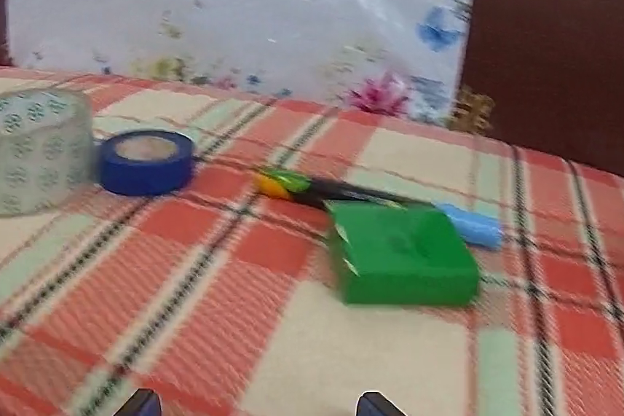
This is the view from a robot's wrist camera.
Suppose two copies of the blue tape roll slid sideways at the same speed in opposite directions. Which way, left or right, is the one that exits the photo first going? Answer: Left
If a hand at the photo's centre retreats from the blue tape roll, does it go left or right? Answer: Right
